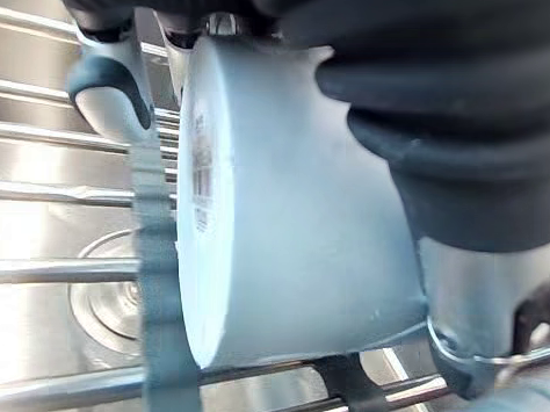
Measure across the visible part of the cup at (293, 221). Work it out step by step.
Physical span ≈ 8.1 cm
Endpoints: (270, 36), (310, 356)
Apparent span = √((310 − 270)² + (356 − 36)²) = 322 px
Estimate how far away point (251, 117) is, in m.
0.080
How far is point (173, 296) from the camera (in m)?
0.117
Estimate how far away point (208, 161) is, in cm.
8.8
